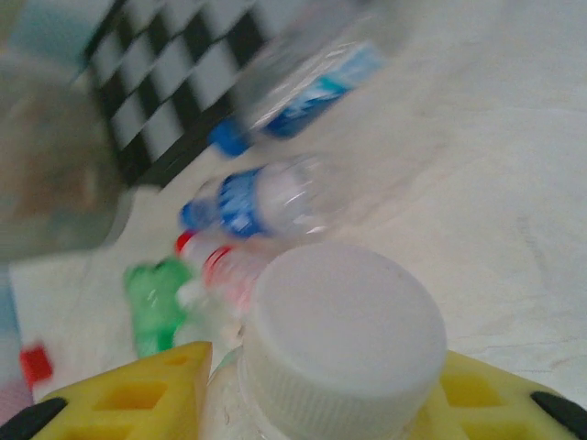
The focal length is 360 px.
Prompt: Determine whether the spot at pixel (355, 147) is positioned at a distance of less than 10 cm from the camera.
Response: no

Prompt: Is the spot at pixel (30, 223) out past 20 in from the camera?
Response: no

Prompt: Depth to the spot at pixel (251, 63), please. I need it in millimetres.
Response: 266 mm

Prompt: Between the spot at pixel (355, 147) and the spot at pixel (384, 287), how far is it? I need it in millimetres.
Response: 216 mm

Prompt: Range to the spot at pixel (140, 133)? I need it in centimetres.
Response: 35.5 cm

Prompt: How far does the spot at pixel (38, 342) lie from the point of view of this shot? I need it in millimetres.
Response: 620 mm

